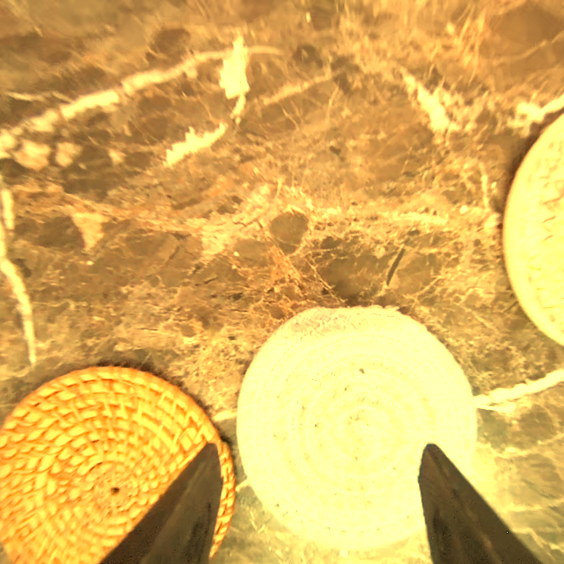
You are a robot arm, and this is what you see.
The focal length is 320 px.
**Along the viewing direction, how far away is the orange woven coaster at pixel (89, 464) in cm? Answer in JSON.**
{"value_cm": 13.9}

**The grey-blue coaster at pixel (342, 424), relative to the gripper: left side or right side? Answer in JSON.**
{"value": "right"}

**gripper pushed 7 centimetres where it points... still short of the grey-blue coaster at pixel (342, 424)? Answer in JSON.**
{"value": false}

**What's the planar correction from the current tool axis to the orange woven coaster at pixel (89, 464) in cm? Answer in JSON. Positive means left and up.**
{"left_cm": 9.9, "up_cm": -4.2}

